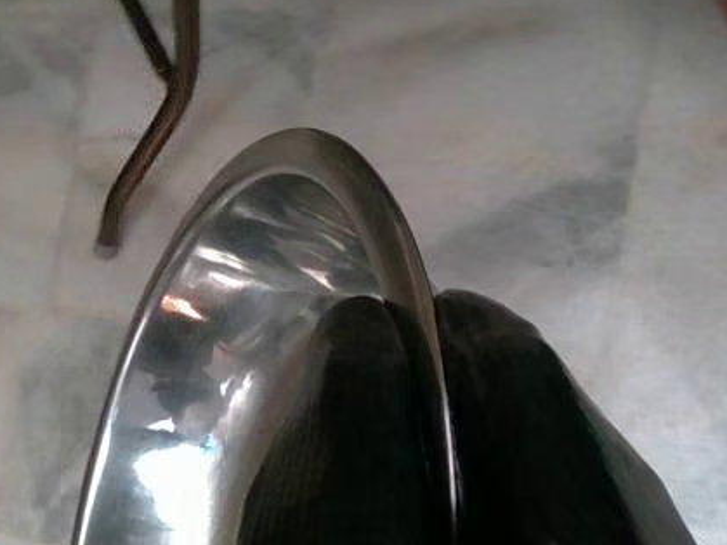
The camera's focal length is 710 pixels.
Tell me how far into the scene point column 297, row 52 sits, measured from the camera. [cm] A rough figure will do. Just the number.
76
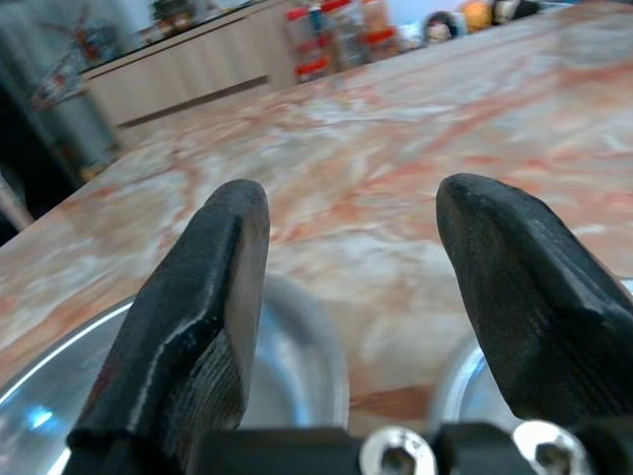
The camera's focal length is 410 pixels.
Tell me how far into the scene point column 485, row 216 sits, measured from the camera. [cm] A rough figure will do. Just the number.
7
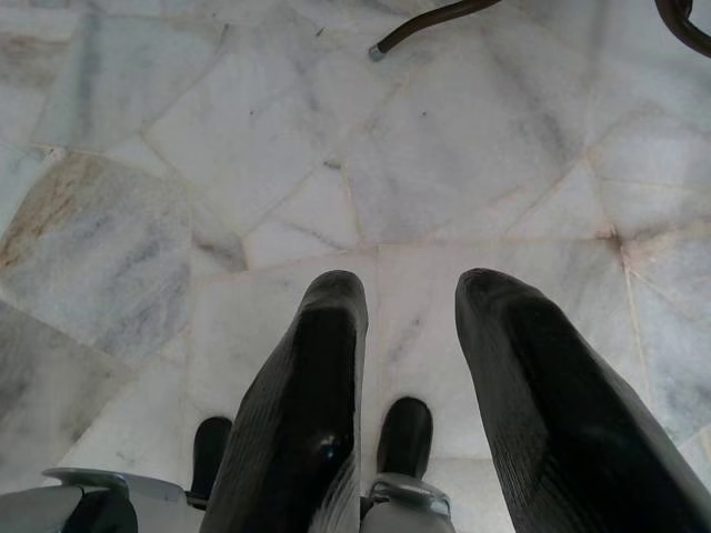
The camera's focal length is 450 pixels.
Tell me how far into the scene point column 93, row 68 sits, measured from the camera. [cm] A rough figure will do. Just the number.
93
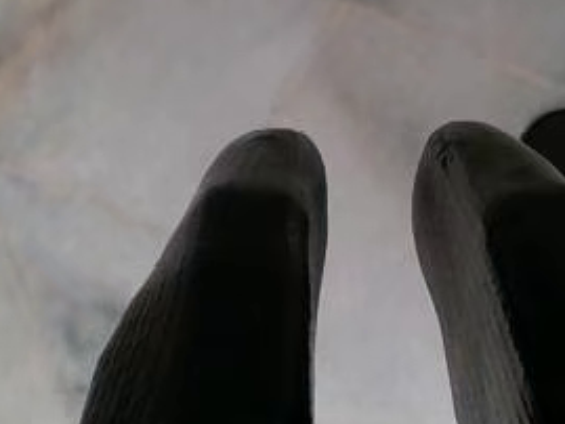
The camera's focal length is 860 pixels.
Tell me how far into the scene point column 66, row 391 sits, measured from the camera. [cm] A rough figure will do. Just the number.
76
